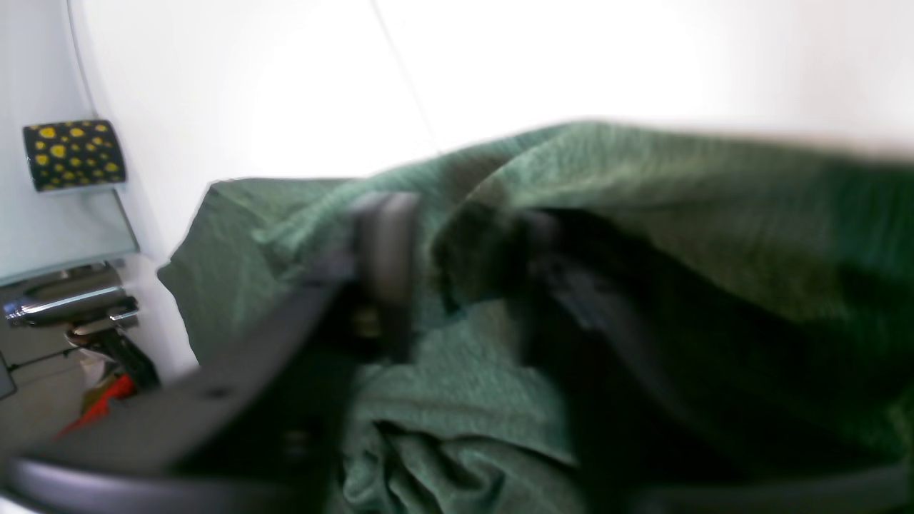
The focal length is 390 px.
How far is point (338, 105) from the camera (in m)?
0.186
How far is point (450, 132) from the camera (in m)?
0.144
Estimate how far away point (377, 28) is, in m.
0.157
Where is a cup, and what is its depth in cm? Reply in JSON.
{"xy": [72, 155], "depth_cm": 49.4}
